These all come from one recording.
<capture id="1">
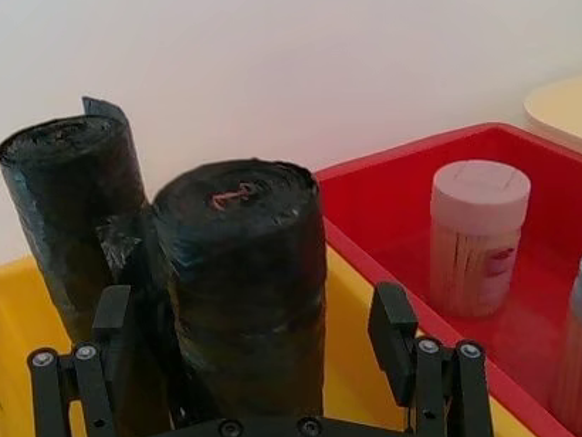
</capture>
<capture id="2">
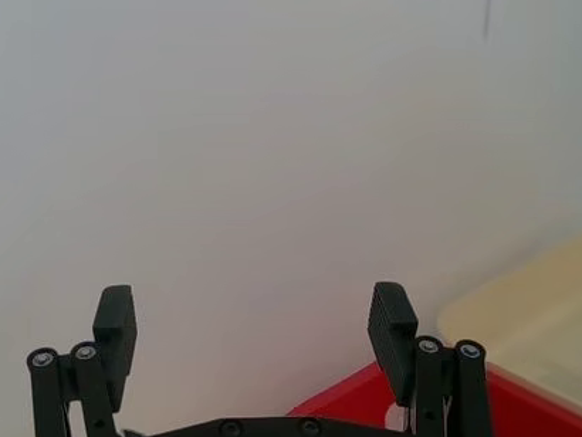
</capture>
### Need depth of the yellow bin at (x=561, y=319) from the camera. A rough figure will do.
62 cm

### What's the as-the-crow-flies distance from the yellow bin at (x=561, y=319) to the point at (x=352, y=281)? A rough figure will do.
25 cm

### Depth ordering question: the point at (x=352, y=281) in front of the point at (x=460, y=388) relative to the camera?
No

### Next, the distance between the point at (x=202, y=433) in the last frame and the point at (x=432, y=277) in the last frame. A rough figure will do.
54 cm

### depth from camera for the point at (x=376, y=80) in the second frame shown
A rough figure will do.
53 cm

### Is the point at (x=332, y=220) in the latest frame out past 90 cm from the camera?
No

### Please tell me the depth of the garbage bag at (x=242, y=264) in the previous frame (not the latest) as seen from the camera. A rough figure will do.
14 cm

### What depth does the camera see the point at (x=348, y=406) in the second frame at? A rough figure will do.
45 cm

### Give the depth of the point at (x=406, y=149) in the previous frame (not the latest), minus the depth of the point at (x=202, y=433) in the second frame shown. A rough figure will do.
28 cm

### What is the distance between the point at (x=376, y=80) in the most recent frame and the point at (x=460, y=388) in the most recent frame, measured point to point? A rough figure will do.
42 cm

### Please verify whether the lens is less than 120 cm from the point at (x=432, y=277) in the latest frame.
Yes

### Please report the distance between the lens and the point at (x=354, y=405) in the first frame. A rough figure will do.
28 cm

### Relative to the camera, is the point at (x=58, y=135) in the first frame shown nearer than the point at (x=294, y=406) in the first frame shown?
No

